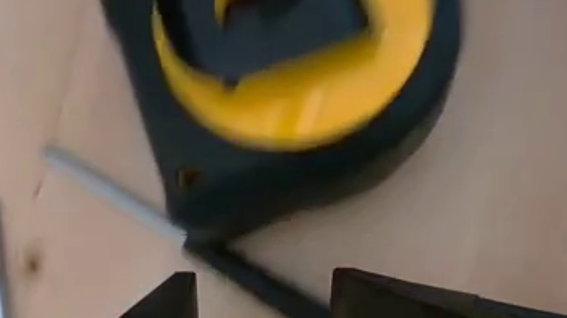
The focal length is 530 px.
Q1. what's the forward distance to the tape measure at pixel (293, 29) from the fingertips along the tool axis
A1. Roughly 1.4 cm.

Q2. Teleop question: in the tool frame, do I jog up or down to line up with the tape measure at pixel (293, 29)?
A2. Up.

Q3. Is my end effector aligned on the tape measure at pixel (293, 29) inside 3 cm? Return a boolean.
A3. false

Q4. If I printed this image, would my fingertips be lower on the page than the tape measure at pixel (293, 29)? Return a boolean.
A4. True.

